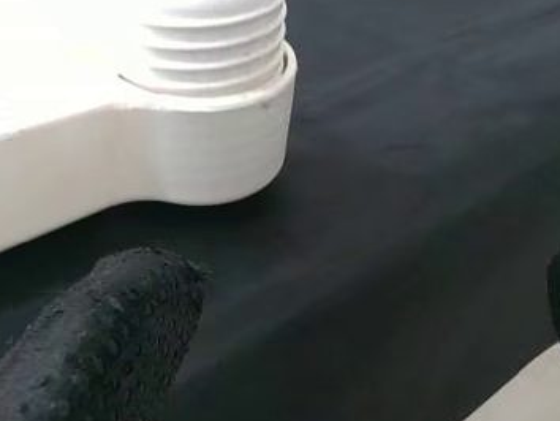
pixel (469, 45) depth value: 315 millimetres
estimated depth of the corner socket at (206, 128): 177 millimetres
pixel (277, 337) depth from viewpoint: 179 millimetres
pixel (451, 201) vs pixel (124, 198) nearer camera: pixel (124, 198)
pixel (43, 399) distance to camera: 62 millimetres
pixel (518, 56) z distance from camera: 310 millimetres
